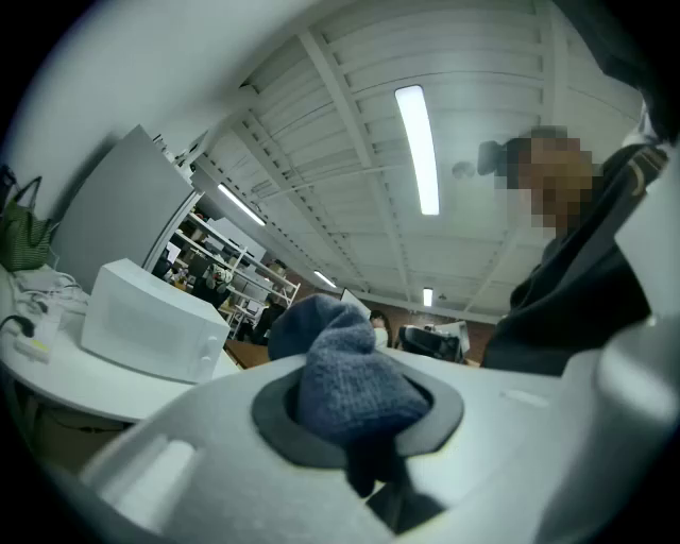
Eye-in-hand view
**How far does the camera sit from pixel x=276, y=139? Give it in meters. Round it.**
1.58 meters

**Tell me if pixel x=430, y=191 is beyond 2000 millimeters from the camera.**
no

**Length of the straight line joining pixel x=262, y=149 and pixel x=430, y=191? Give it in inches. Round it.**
86 inches

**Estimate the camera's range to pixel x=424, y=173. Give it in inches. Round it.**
43 inches

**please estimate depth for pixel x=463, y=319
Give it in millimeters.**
3576 millimeters

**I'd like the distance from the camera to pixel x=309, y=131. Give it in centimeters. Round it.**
140 centimeters

